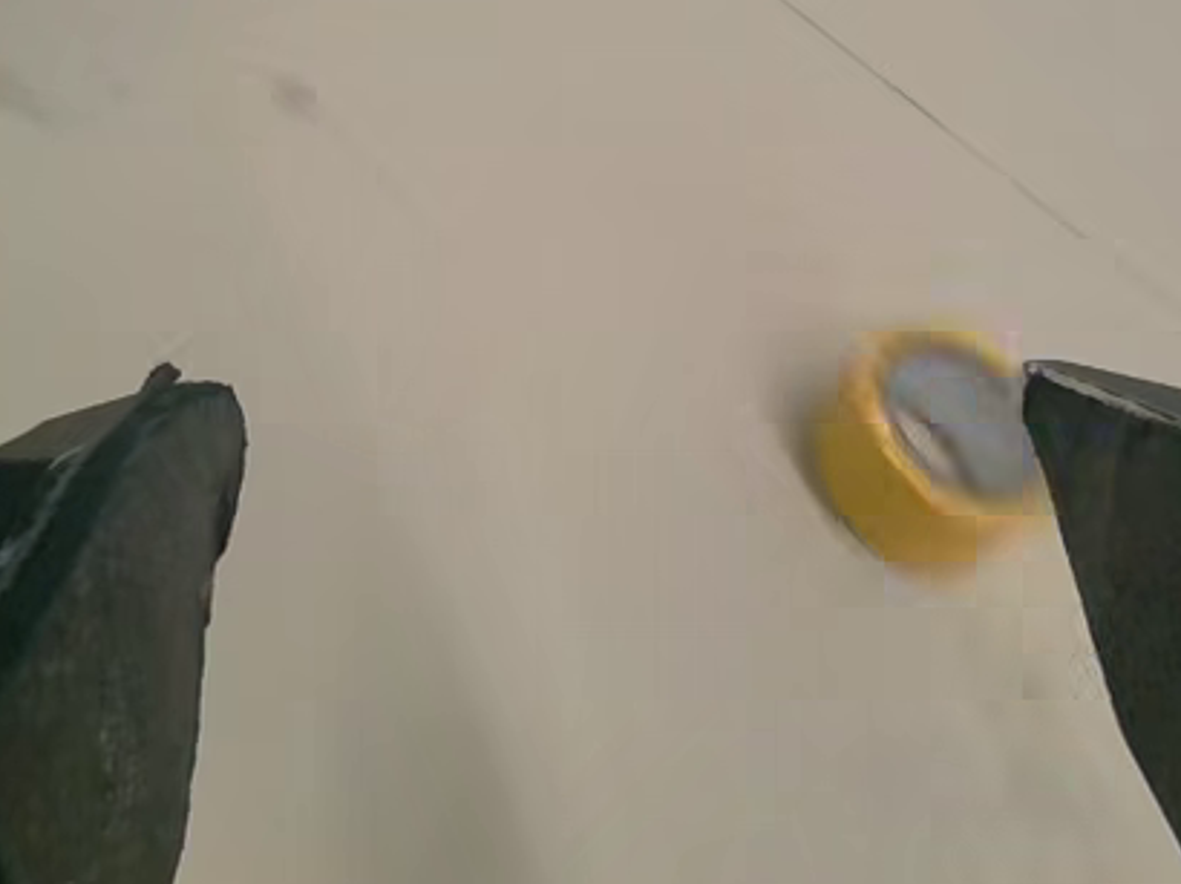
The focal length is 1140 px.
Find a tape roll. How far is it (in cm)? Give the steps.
Location: (928, 470)
Endpoints: (897, 332), (949, 566)
Size in the image = √((949 - 897)² + (566 - 332)²) = 240 px
Real size ≈ 4.3 cm
Depth = focal length · real size / size in the image = 1140 · 4.3 / 240 = 20.4 cm
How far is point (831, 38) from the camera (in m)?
0.313
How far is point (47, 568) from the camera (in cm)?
6.3
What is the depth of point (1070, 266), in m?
0.286
